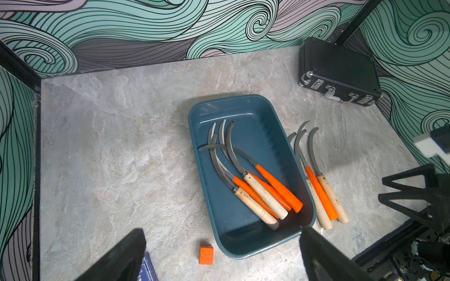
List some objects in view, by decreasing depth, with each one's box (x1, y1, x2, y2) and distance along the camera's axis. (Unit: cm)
- black briefcase: [299, 37, 382, 106]; 56.1 cm
- blue plastic tray: [188, 95, 316, 259]; 49.2 cm
- sickle with wooden handle: [294, 130, 339, 221]; 42.6 cm
- sickle with wooden handle: [308, 127, 349, 224]; 42.5 cm
- sickle with wooden handle: [288, 121, 332, 230]; 41.8 cm
- sickle with orange handle: [248, 172, 292, 212]; 41.6 cm
- sickle with wooden handle: [225, 122, 288, 220]; 39.0 cm
- sickle with wooden handle: [210, 134, 279, 230]; 38.9 cm
- orange cube: [199, 245, 214, 265]; 33.6 cm

